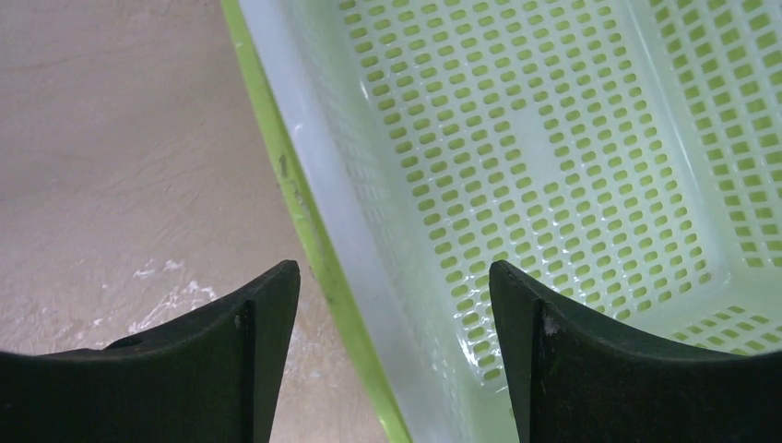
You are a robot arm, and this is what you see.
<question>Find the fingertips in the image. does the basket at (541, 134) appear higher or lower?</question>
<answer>higher</answer>
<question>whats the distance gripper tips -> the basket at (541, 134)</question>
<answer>162 millimetres</answer>
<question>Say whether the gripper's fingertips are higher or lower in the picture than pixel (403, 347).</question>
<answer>higher</answer>
